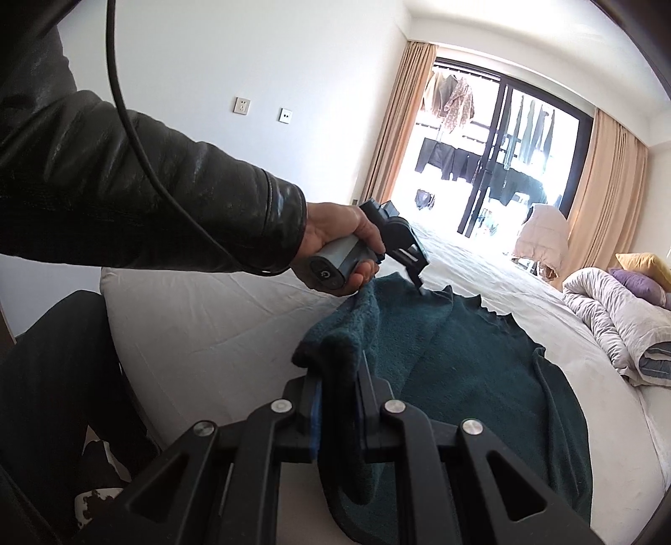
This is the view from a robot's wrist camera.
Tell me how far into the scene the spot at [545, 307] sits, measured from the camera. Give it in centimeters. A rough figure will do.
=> It's roughly 71 cm from the lens.
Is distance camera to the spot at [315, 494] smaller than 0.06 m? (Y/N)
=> N
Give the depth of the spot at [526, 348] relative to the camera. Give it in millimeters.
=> 396 mm or so.
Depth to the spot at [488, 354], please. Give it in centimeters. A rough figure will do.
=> Somewhere near 35 cm.
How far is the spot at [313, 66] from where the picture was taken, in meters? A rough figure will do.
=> Close to 1.17 m.
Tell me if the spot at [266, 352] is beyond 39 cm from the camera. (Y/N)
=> N
